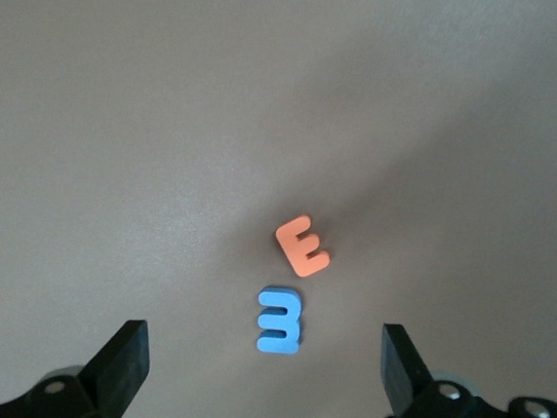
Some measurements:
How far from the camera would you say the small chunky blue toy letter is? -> Around 22.9 cm.
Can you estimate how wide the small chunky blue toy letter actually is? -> Around 2.4 cm.
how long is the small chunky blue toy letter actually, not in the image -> Around 3.9 cm.
